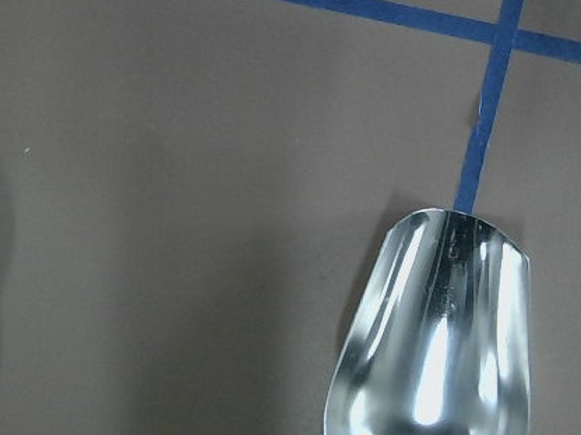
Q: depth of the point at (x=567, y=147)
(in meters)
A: 0.308
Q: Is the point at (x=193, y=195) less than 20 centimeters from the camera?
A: No
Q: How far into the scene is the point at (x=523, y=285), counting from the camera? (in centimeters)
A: 30.6
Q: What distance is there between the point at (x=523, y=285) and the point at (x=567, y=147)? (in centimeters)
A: 7.2
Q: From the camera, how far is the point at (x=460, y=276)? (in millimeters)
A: 305
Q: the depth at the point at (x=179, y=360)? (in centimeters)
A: 34.7
